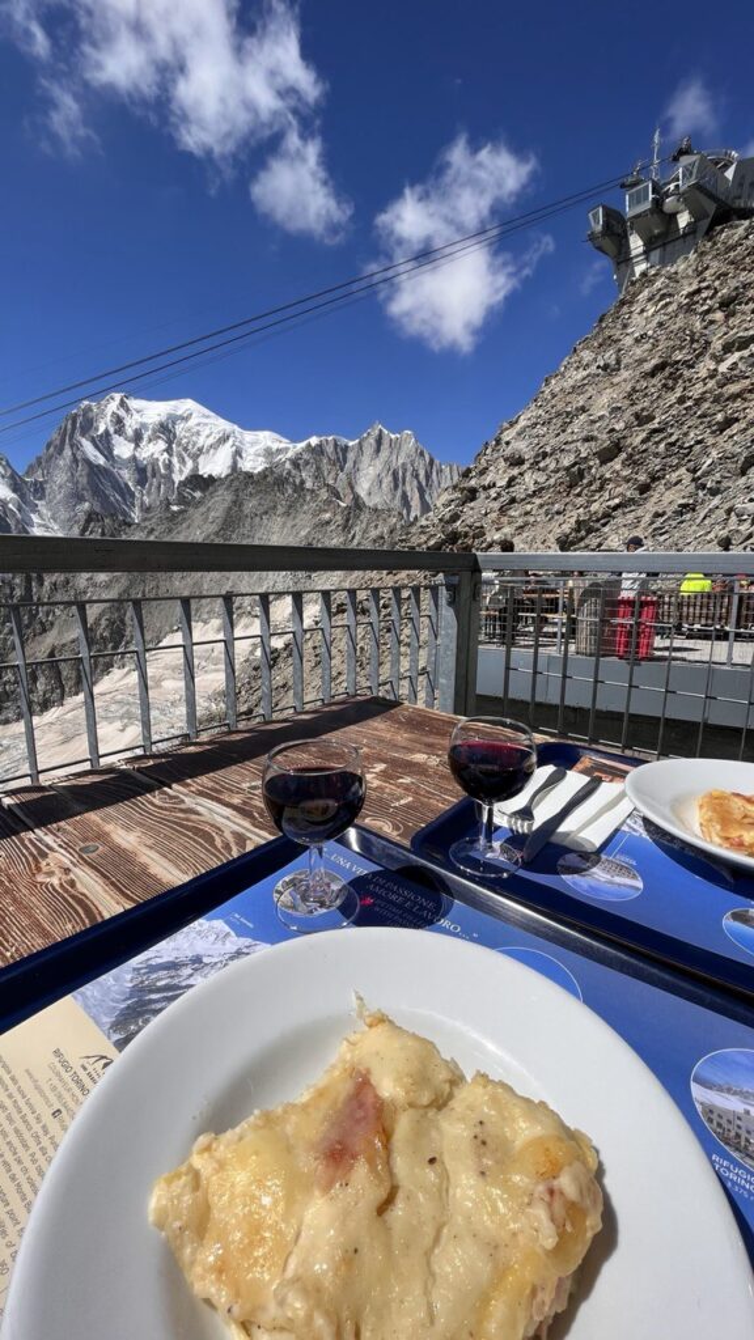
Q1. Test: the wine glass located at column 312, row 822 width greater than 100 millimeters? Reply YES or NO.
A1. NO

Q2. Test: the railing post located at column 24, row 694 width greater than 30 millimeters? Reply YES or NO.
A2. NO

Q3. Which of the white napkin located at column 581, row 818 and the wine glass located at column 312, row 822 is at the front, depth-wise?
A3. The wine glass

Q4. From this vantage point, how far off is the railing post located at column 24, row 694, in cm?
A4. 148.7 centimeters

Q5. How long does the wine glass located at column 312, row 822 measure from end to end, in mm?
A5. 144 millimeters

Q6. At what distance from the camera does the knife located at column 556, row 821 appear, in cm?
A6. 59.7 centimeters

